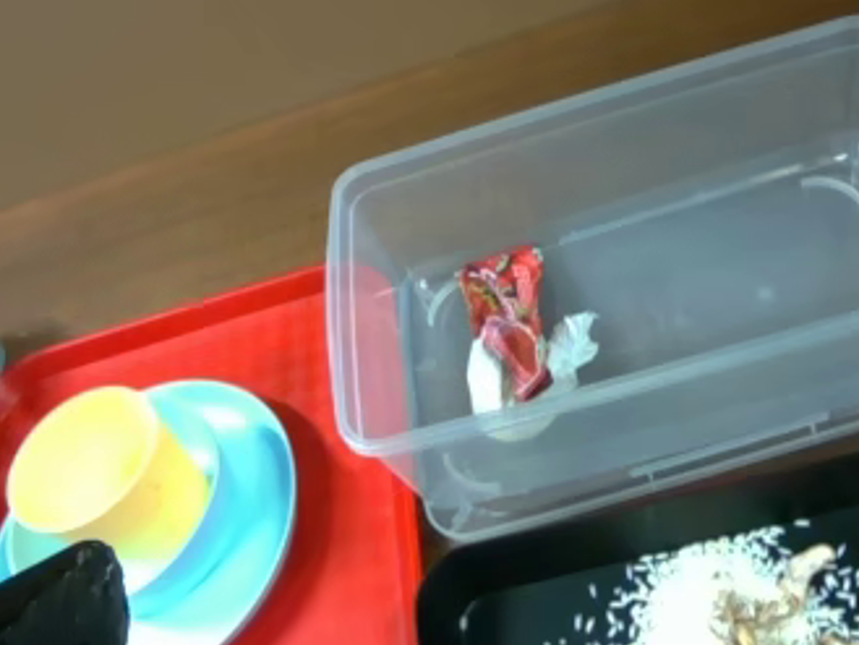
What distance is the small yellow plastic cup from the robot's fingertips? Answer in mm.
roughly 368 mm
